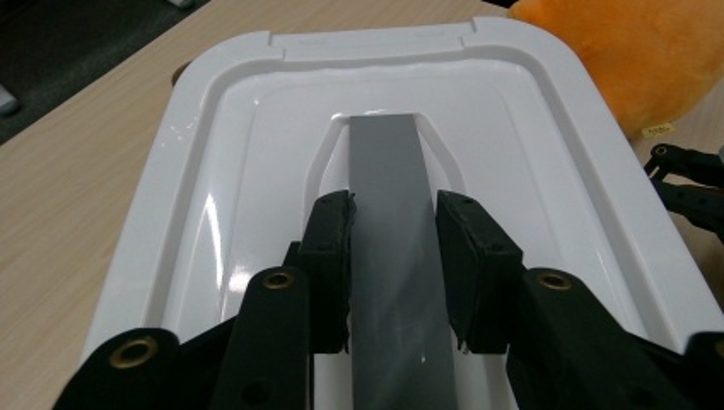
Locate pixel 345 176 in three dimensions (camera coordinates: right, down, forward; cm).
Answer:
(-0.5, -0.9, 11.7)

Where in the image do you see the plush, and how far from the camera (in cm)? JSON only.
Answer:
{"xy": [630, 52], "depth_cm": 22.7}

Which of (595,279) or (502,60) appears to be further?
(502,60)

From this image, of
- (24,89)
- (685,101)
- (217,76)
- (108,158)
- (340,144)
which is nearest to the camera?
(340,144)

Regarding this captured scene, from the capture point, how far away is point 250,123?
0.140 meters

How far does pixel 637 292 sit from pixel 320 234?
81 mm

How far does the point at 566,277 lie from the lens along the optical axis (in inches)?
2.71

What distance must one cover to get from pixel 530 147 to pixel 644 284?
0.053m

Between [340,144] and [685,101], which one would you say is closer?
[340,144]

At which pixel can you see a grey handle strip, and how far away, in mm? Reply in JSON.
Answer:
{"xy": [388, 161], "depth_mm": 109}

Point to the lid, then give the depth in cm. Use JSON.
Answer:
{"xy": [256, 128], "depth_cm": 13.6}

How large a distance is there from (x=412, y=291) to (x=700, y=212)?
19.7 cm

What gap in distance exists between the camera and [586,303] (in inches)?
2.45

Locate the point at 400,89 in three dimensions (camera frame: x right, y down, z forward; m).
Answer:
(0.015, -0.045, 0.145)

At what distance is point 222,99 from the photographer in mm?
151

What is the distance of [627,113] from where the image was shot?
9.45 inches

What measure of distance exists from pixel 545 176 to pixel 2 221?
376 mm

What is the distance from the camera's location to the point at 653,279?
9.0cm

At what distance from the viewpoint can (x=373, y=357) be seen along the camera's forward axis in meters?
0.081

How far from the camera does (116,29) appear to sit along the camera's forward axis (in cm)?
150.7
